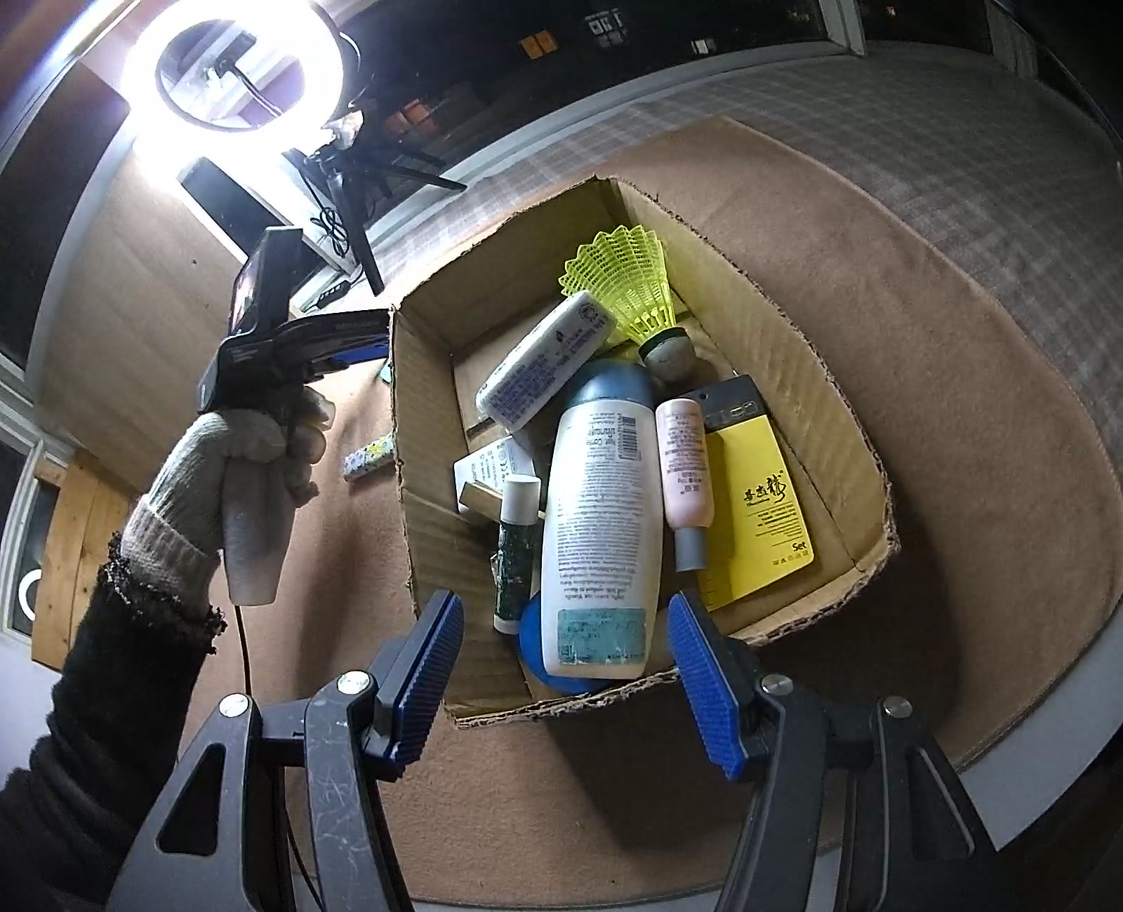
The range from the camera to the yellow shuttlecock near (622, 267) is 19 centimeters.
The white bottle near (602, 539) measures 4 centimeters across.
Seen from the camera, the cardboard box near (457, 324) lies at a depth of 28 centimeters.
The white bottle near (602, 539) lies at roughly 15 centimeters from the camera.
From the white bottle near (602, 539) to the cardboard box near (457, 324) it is 20 centimeters.
